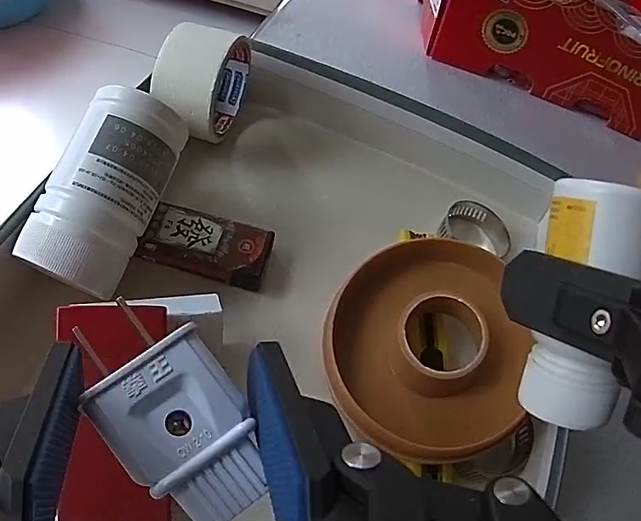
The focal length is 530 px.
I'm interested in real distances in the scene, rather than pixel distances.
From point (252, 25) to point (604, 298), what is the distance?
1.359 m

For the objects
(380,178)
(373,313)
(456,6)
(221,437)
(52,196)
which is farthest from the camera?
(456,6)

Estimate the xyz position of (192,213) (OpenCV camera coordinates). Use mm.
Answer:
(-49, -18, 198)

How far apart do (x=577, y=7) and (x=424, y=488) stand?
0.334 metres

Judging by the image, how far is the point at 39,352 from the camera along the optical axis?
6.29 inches

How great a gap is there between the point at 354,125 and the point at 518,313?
15.8cm

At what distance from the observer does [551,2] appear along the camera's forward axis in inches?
11.70

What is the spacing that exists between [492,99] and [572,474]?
24.4 centimetres

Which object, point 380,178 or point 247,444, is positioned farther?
point 380,178

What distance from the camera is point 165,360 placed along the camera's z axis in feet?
0.343

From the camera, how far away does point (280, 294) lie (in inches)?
7.85

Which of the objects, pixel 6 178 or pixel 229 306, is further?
pixel 6 178

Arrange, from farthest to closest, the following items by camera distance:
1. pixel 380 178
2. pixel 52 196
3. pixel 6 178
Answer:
1. pixel 6 178
2. pixel 380 178
3. pixel 52 196

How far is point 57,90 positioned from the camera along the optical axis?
100.7 centimetres

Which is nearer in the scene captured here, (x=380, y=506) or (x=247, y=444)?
(x=380, y=506)

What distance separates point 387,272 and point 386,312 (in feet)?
0.051

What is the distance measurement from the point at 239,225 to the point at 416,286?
7.2 cm

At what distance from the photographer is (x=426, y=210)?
24.8 centimetres

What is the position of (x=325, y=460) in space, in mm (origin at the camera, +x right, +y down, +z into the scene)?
(2, 33, 82)

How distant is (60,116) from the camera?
96.1cm

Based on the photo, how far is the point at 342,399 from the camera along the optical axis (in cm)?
16.5

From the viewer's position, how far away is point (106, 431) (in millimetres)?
98

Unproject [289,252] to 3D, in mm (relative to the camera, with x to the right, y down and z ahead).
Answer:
(-13, -3, 212)
